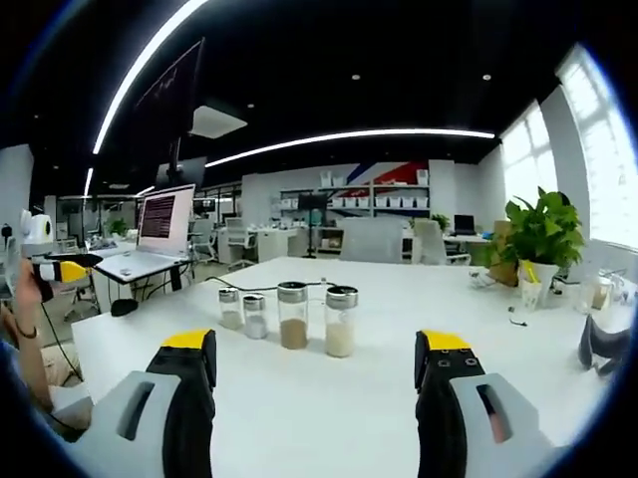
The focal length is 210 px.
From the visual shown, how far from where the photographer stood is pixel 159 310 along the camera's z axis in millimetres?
443

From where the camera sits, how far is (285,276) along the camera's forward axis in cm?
87.8

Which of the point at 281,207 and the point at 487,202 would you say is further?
the point at 281,207

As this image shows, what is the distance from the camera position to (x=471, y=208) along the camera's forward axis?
3.888m

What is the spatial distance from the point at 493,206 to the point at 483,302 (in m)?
4.133

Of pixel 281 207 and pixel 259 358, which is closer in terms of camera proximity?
pixel 259 358

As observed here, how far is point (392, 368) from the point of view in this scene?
28.5 cm

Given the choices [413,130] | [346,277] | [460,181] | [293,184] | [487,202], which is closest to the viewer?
[346,277]

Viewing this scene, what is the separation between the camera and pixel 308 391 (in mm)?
244

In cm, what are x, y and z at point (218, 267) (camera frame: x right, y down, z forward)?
(-181.2, 53.3, 357.0)

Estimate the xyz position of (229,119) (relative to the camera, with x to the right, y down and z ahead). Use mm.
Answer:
(-1324, -1819, 2628)

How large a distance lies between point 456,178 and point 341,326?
5.159 meters

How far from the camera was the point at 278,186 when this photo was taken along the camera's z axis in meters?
5.435

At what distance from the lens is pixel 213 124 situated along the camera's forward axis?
8.894 feet

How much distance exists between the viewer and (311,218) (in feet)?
13.296

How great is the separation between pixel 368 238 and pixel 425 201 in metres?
3.677

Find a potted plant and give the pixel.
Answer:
(539, 235)

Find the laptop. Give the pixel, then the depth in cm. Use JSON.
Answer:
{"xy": [155, 235], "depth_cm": 61.7}

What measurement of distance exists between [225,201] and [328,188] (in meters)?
2.921
